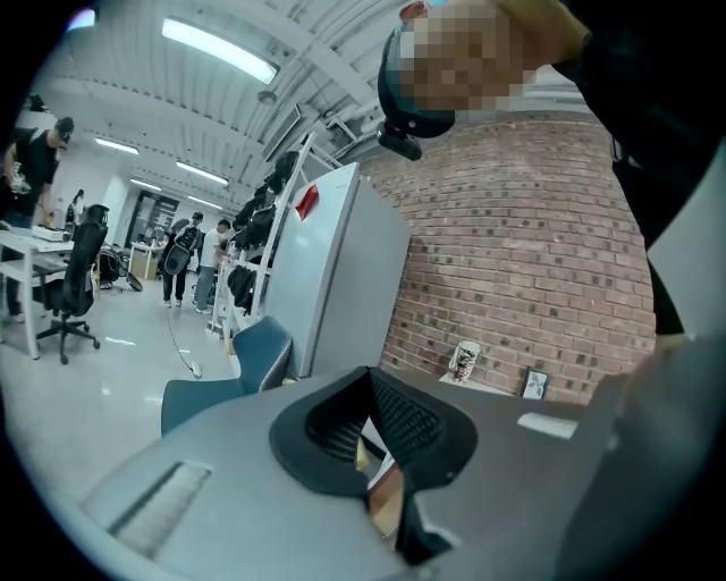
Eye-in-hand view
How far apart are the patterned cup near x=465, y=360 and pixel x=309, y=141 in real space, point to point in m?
1.515
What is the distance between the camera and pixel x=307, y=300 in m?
0.588
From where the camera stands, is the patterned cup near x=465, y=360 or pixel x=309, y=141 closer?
patterned cup near x=465, y=360
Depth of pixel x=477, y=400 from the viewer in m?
0.063
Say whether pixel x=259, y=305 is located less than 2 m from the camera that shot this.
yes
